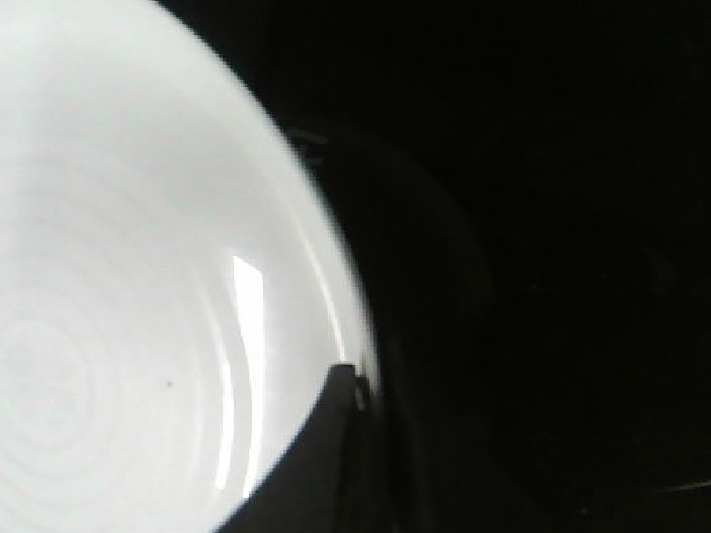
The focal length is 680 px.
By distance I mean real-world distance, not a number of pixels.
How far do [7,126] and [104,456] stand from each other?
79 millimetres

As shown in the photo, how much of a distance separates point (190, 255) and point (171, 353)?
0.023 meters

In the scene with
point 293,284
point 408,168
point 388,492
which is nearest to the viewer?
point 388,492

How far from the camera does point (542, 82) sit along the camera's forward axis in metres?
0.171

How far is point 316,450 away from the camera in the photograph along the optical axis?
0.282 ft

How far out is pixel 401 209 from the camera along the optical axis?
0.599 feet

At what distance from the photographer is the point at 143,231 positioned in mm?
151

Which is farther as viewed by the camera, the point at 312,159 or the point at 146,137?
the point at 312,159

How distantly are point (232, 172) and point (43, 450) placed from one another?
8.5cm

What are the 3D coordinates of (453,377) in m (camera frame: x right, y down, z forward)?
(0.025, 0.029, 0.178)

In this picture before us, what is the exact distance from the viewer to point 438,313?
7.12 inches

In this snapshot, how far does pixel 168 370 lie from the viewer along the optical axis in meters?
0.155

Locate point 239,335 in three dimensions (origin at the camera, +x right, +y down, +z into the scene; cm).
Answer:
(-2.5, 1.5, 14.8)

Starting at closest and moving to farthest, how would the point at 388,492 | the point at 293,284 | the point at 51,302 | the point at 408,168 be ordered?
the point at 388,492, the point at 293,284, the point at 51,302, the point at 408,168

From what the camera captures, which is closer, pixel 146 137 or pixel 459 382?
pixel 146 137

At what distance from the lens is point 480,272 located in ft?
0.593

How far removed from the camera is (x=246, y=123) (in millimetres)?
141

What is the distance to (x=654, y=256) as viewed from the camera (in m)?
0.163

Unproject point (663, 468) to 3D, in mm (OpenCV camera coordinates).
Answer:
(71, 47, 162)

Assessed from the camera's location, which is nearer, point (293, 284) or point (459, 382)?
point (293, 284)

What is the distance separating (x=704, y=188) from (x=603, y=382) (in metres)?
0.052

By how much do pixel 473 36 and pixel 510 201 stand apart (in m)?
0.045

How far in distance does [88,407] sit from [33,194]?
5.1 cm
